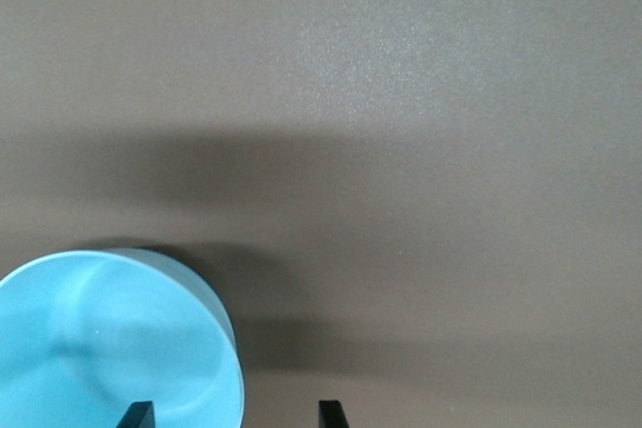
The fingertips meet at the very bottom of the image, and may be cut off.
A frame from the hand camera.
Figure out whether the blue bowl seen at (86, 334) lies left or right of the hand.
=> Pretty sure it's left.
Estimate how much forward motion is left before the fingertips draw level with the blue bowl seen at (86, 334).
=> Roughly 7.6 centimetres ahead of the tips.
